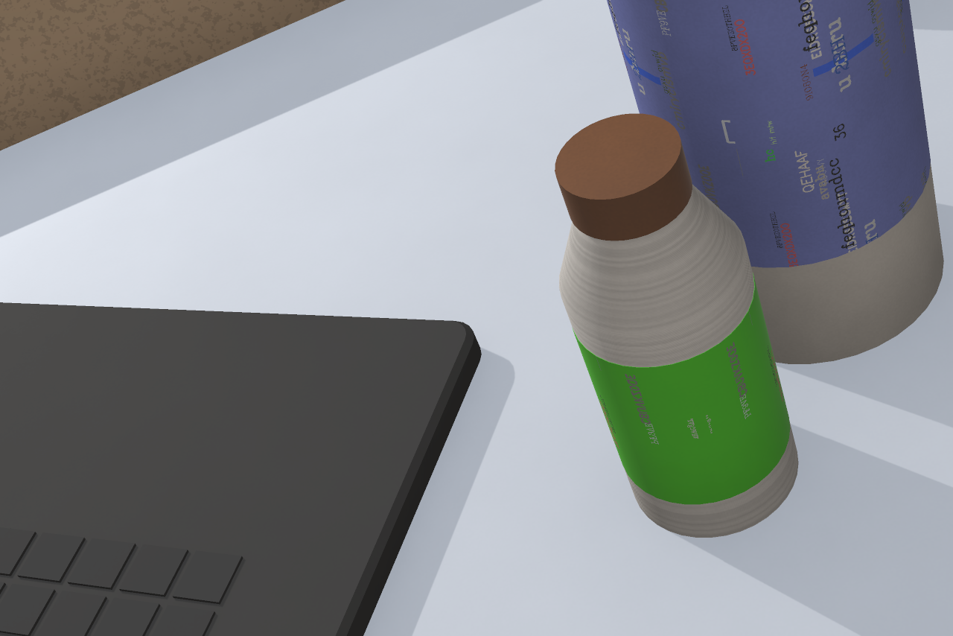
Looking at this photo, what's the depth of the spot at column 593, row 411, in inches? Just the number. 19
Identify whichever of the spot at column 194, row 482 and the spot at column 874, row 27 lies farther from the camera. spot at column 194, row 482
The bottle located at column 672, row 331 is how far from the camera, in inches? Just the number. 15
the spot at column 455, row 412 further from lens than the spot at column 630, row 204 yes
